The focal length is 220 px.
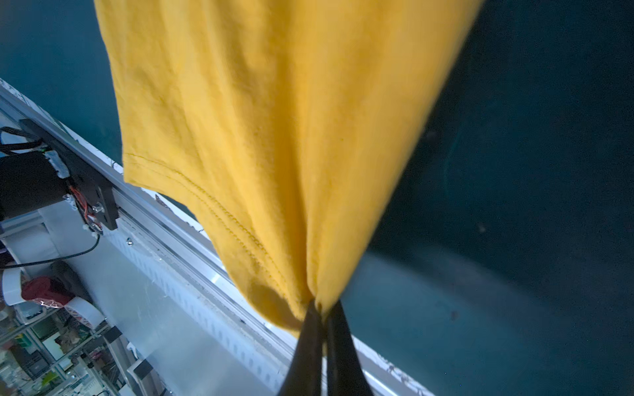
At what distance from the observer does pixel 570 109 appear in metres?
0.063

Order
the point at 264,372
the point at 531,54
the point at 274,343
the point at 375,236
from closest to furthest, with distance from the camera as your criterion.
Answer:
the point at 531,54
the point at 375,236
the point at 274,343
the point at 264,372

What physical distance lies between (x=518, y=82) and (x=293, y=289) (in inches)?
4.30

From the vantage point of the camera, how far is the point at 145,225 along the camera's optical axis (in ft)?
0.786

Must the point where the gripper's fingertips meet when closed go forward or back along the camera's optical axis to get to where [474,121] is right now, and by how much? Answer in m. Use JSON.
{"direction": "back", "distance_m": 0.020}

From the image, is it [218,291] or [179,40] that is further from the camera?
[218,291]

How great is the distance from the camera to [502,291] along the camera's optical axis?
8.9 centimetres

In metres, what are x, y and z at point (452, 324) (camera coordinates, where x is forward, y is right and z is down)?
(0.105, 0.064, 0.061)

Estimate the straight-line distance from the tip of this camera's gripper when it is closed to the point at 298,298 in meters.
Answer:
0.011

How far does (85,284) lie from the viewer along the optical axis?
1.741ft

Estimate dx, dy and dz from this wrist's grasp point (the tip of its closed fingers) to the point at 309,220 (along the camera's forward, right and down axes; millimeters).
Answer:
(0, -2, -37)

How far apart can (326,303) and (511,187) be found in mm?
76

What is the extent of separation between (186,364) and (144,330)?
12.6 centimetres

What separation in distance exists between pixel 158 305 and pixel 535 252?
0.403 meters

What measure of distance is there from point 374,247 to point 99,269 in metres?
0.529

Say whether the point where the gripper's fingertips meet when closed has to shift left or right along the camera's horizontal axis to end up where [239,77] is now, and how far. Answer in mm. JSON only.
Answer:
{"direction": "left", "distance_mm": 28}

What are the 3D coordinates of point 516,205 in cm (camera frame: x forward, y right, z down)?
(7.7, 6.9, 0.6)

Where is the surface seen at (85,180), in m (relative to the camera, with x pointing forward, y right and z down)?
(0.253, -0.264, -0.006)

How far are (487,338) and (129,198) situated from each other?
1.024 ft

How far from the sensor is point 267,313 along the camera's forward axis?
12.6cm

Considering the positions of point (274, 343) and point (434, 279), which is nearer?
point (434, 279)

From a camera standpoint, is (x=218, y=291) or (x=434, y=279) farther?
(x=218, y=291)

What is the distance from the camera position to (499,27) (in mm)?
64

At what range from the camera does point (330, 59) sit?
0.071m

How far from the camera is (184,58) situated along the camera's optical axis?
0.342 ft

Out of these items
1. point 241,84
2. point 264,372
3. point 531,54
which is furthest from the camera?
point 264,372

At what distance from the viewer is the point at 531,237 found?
7.8 cm
